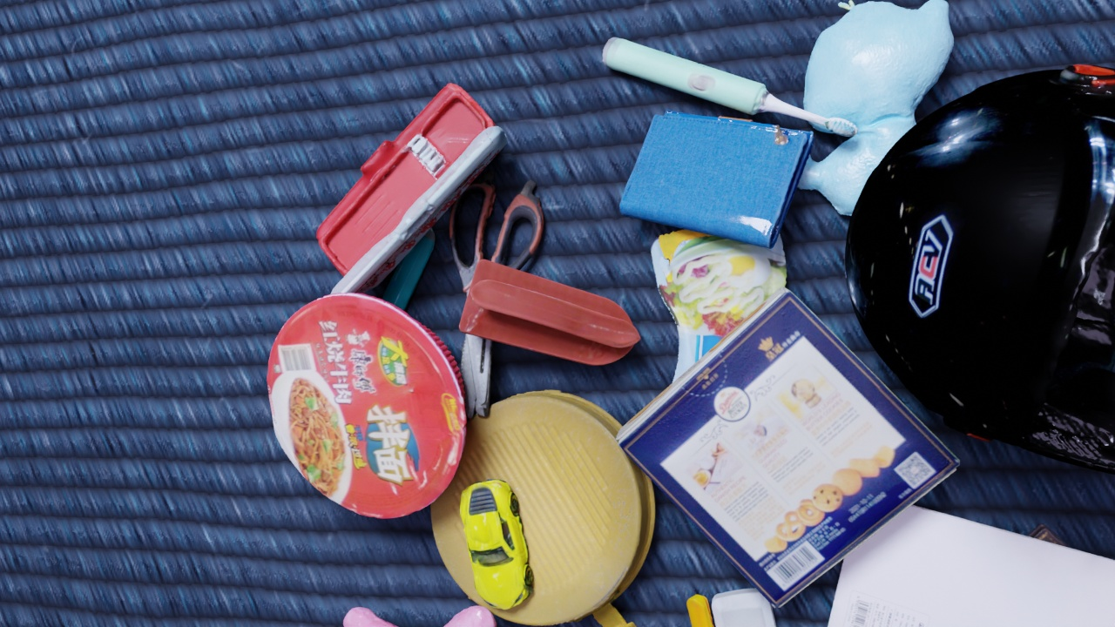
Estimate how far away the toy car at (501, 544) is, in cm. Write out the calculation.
Endpoints: (483, 481), (510, 609)
Actual size ≈ 10.7 cm
Size in the image = √((510 - 483)² + (609 - 481)²) = 131 px
Focal length ≈ 800 px
Distance = focal length · actual size / size in the image = 800 · 10.7 / 131 = 65.3 cm
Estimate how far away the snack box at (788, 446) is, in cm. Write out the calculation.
Endpoints: (701, 359), (870, 535)
Actual size ≈ 19.0 cm
Size in the image = √((870 - 701)² + (535 - 359)²) = 244 px
Distance = focal length · actual size / size in the image = 800 · 19.0 / 244 = 62.3 cm
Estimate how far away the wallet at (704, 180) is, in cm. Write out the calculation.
Endpoints: (638, 154), (796, 190)
Actual size ≈ 13.1 cm
Size in the image = √((796 - 638)² + (190 - 154)²) = 162 px
Distance = focal length · actual size / size in the image = 800 · 13.1 / 162 = 64.7 cm
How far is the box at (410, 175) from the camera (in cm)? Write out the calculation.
Endpoints: (489, 116), (331, 293)
Actual size ≈ 21.0 cm
Size in the image = √((489 - 331)² + (293 - 116)²) = 237 px
Distance = focal length · actual size / size in the image = 800 · 21.0 / 237 = 70.9 cm
